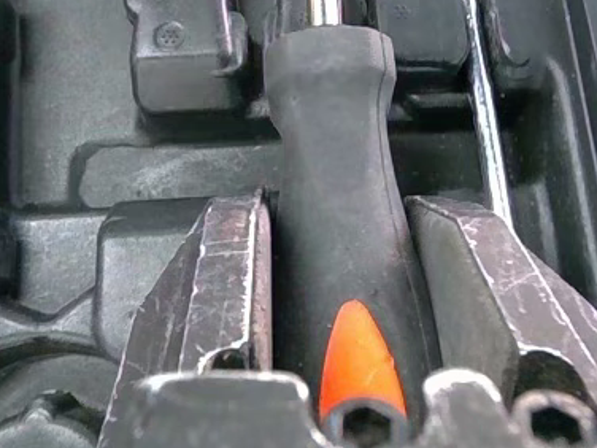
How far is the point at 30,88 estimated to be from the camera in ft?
0.442

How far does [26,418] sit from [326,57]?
75 millimetres

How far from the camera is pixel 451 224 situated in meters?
0.085

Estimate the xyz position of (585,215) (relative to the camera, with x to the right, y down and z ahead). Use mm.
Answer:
(51, -2, 112)

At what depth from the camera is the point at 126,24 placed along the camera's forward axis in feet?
0.454

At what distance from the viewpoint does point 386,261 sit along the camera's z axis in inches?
3.46

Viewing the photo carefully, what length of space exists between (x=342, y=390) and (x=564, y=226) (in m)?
0.063

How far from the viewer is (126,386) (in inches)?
2.42

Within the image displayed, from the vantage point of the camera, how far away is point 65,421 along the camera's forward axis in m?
0.101

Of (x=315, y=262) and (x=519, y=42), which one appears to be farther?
(x=519, y=42)

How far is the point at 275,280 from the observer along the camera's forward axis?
9.4 centimetres

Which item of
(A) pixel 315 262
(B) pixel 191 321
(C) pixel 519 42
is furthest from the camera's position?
(C) pixel 519 42

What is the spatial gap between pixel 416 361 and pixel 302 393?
3.0cm

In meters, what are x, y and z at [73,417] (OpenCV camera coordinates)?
(-0.037, 0.031, 0.103)

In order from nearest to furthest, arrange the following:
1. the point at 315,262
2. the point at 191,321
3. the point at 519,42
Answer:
the point at 191,321 < the point at 315,262 < the point at 519,42

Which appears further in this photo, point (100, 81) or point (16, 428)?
point (100, 81)

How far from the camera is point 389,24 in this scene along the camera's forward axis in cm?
12.3

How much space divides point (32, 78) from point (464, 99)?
9.3cm

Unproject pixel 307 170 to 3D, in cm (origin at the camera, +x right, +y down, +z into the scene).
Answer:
(0.1, -0.8, 9.5)

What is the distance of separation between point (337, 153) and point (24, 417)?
0.215ft

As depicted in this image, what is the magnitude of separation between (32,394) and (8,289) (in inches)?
0.78

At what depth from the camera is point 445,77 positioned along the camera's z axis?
0.125m

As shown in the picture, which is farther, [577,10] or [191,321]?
[577,10]
